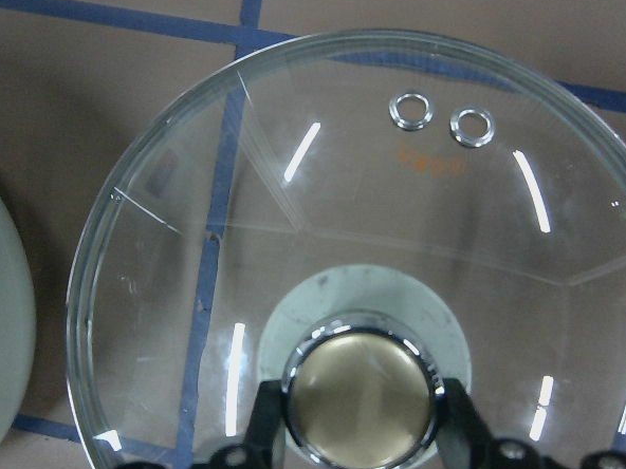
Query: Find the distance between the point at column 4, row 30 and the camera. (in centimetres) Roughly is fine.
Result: 26 cm.
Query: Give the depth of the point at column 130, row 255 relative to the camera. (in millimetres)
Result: 227 mm.
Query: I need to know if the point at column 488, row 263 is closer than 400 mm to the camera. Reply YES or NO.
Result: YES.
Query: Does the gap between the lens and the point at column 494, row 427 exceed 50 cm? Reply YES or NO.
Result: NO.
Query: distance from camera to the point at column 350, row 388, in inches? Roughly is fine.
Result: 5 in.
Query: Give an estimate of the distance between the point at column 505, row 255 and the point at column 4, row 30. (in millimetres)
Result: 293 mm.
